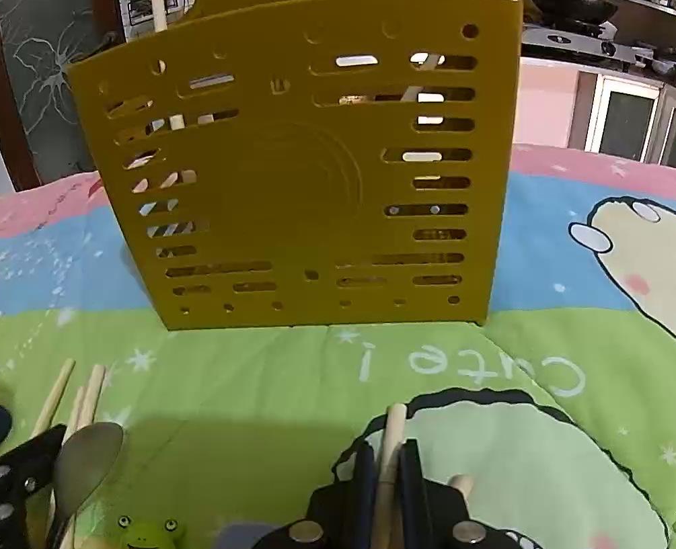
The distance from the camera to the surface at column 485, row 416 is 12.9 centimetres.
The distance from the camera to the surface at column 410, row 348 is 15.9 centimetres.
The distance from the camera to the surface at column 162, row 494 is 11.9 centimetres.
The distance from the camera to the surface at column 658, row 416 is 11.4 centimetres.
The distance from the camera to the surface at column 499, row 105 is 11.8 centimetres.
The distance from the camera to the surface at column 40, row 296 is 22.3 centimetres.
